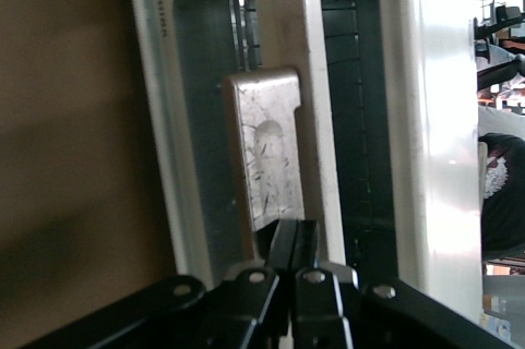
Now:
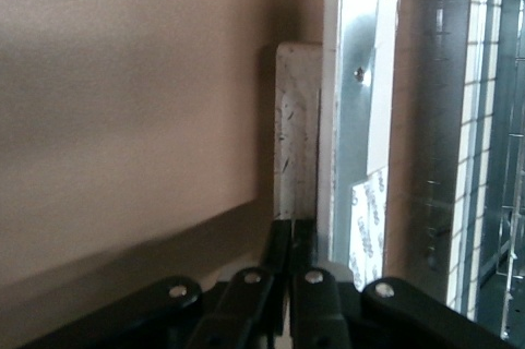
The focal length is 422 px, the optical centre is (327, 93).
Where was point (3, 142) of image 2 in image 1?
out of view
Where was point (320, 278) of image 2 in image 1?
on the gripper
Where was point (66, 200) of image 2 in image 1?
out of view
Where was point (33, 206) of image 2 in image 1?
out of view
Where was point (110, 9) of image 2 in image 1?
out of view
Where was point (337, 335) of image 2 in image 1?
on the gripper
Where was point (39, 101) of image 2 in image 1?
out of view
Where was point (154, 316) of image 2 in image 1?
on the gripper
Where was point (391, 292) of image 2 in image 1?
on the gripper
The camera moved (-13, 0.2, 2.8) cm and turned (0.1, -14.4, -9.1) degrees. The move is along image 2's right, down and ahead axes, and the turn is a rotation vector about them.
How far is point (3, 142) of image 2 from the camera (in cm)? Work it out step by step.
Same point in image 1: out of view, so can't triangulate
Estimated depth ~ 11.4 cm
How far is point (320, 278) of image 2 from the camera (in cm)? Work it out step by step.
Same point in image 1: it moves with the camera, so can't triangulate
Estimated depth ~ 10.6 cm
